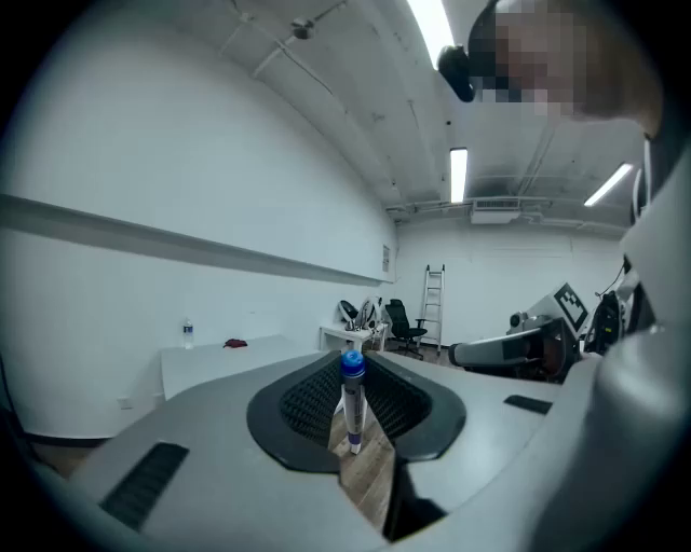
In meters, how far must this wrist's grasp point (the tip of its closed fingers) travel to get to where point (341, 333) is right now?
1.698

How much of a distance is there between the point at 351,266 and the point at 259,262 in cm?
121.5

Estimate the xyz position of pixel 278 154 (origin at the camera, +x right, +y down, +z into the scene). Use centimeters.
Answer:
(-56.6, -99.6, 111.0)

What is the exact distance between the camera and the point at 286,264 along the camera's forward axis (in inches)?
57.10

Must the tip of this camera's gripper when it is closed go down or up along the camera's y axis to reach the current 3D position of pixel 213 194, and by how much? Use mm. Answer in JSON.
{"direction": "up", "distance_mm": 533}

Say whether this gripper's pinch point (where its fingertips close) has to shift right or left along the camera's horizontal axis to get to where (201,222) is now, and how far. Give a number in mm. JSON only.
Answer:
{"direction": "left", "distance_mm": 828}

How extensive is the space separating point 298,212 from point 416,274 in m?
3.169

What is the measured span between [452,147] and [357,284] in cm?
248.2

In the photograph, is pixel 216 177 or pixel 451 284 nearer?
pixel 216 177

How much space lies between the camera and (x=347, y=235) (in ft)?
6.713

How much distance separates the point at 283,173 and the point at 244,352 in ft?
4.603

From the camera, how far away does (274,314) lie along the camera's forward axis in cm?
134.6

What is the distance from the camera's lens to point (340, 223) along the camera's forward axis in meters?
1.925

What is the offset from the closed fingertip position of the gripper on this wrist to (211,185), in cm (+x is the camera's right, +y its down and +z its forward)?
(-81.4, -58.3, 62.2)

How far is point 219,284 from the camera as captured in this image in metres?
0.952

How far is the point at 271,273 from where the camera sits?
51.81 inches

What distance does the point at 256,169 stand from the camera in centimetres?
97.4

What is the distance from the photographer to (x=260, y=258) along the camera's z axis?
1227 millimetres

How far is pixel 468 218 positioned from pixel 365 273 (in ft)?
9.759

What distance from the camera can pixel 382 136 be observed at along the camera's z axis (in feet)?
5.715

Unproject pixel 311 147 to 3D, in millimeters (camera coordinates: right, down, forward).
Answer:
(-365, -1334, 1425)

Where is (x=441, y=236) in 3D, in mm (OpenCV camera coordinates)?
(2246, -905, 3507)

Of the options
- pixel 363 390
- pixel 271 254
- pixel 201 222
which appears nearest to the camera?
pixel 363 390

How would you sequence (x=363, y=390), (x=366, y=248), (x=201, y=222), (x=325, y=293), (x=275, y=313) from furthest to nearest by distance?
(x=366, y=248) → (x=325, y=293) → (x=275, y=313) → (x=201, y=222) → (x=363, y=390)

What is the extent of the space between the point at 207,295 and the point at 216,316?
0.157m

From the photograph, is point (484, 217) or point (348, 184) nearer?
point (348, 184)

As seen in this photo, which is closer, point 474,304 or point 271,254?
point 271,254
